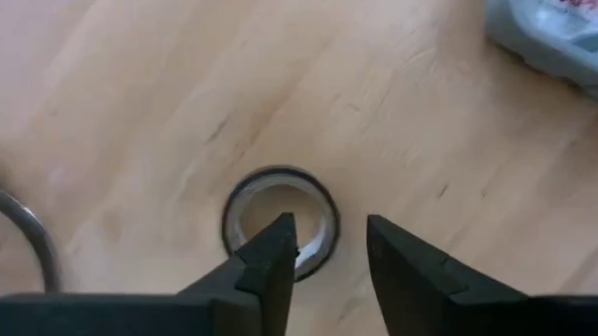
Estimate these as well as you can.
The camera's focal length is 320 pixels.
- which of the spot at (483, 277) and the spot at (595, 270) does the camera see from farther away
= spot at (595, 270)
- what depth is the spot at (495, 158) at
(in mm)
= 131
- please estimate depth for the spot at (523, 148)
(in mm)
= 131
- Can you estimate how far the spot at (573, 212) is from the spot at (523, 148), in mm?
= 39
- How far off is the spot at (438, 85) from whoever took this picture, in mm?
= 124
